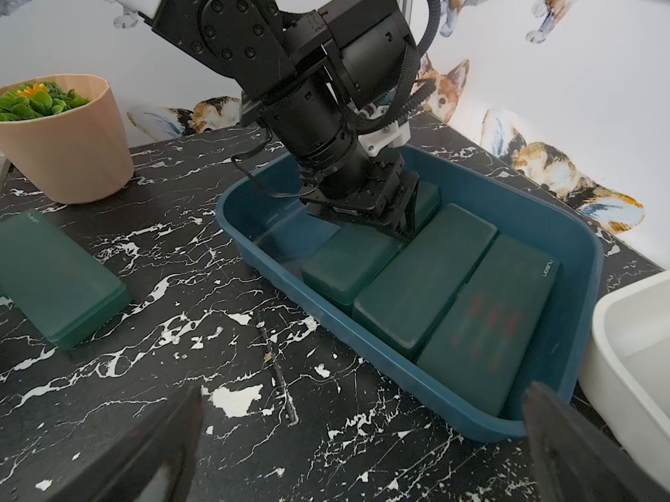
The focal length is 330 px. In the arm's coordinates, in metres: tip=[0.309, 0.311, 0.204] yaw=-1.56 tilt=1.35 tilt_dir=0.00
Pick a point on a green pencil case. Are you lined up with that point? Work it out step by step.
Green pencil case: pixel (345, 268)
Going straight down, the gripper lands: below the picture
Gap right in the picture ≈ -0.012 m
Gap up in the picture ≈ 0.173 m
Picture right, in the arm's axes = (cos(yaw), sin(yaw)) = (cos(-1.56), sin(-1.56)) = (0.011, -1.000)
Picture up, in the arm's axes = (-sin(yaw), cos(yaw)) = (1.000, 0.011)
Move = gap right × picture right + gap up × picture up = -0.012 × (0.011, -1.000) + 0.173 × (1.000, 0.011) = (0.173, 0.014) m
Target = tip + move = (0.309, 0.311) + (0.173, 0.014) = (0.482, 0.325) m
Length of the move = √(0.173² + 0.014²) = 0.174 m
Lined up (within 0.02 m)? 0.174 ≥ 0.02, so no
